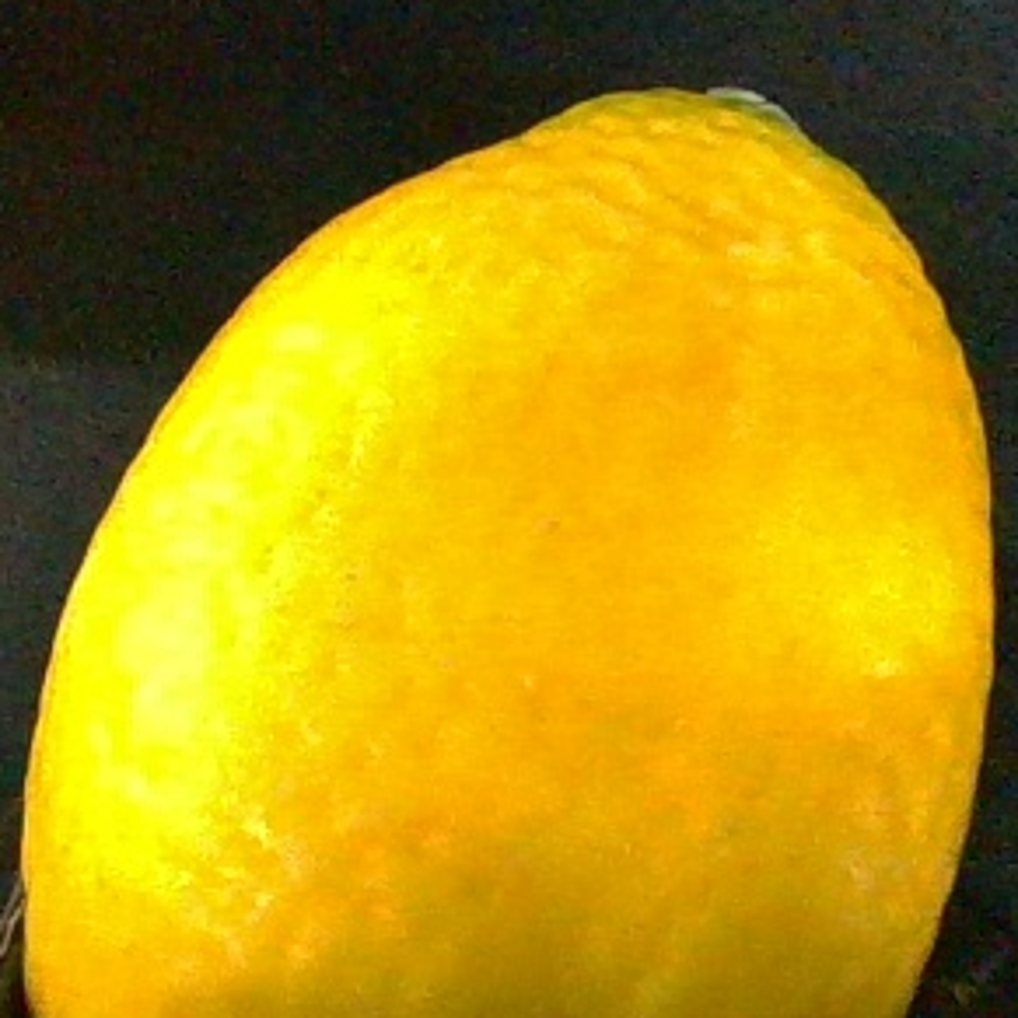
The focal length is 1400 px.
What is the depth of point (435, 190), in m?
0.08
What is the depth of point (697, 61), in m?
0.14
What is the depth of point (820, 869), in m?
0.07
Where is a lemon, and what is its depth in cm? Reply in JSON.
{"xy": [522, 673], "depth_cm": 6.4}
